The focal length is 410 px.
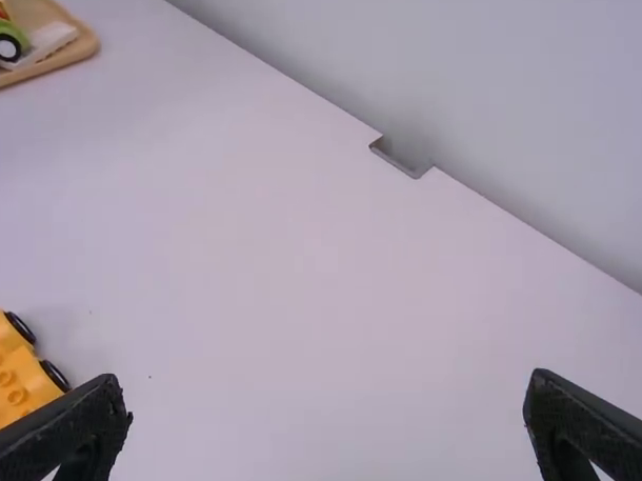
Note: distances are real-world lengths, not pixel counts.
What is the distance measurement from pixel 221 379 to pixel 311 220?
153mm

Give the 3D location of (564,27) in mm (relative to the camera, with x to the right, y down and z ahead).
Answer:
(178, -155, 299)

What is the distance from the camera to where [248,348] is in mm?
288

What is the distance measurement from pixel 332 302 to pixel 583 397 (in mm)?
243

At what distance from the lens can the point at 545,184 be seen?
372 mm

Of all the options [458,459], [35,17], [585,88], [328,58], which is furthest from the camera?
[35,17]

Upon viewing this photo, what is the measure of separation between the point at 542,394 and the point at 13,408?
0.904 feet

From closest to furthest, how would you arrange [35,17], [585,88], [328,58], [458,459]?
[458,459], [585,88], [328,58], [35,17]

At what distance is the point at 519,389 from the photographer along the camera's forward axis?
0.931ft

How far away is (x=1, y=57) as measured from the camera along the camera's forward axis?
44.2 centimetres

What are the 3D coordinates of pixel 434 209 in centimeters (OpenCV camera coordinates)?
(10.4, -2.8, 38.2)

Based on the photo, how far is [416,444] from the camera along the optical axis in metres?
0.258

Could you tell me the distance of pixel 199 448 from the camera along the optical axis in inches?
9.74

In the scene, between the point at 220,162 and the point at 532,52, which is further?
the point at 220,162

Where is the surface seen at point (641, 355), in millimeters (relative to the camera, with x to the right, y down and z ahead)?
(241, 86, 306)

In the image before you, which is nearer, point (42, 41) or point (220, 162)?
point (220, 162)

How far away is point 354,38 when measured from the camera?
1.421ft

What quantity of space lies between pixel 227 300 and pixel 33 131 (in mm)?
282

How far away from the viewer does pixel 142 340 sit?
0.939 ft

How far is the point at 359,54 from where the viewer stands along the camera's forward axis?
439 millimetres

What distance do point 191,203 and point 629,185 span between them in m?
0.362

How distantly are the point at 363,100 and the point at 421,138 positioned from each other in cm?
8.2
